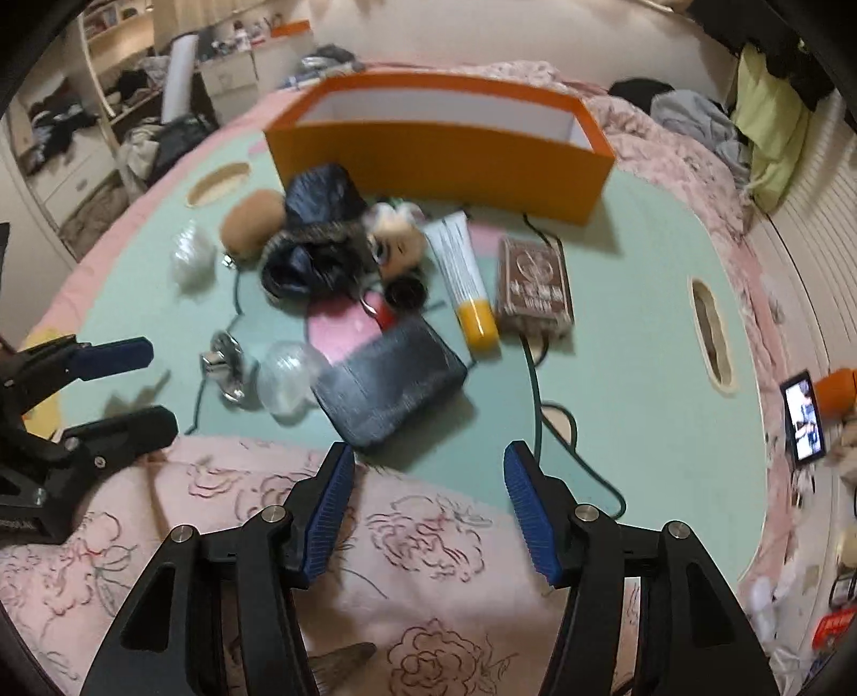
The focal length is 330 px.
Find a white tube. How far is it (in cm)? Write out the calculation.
Location: (464, 268)
Edges: (448, 290), (482, 281)
Size in the image = sqrt((482 - 448)^2 + (290 - 281)^2) = 35 px
Actual size ≈ 1.8 cm
Depth = focal length * actual size / size in the image = 330 * 1.8 / 35 = 17.0 cm
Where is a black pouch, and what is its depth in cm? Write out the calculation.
Location: (389, 386)
Edges: (331, 422), (443, 341)
Size in the image = sqrt((443 - 331)^2 + (422 - 341)^2) = 138 px
Actual size ≈ 5.7 cm
Depth = focal length * actual size / size in the image = 330 * 5.7 / 138 = 13.6 cm
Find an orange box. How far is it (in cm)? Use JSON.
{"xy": [440, 156], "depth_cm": 18.0}
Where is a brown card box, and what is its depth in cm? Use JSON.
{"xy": [533, 284], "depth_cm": 16.1}
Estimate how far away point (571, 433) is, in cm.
14.9
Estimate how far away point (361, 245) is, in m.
0.173
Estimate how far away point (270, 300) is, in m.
0.181
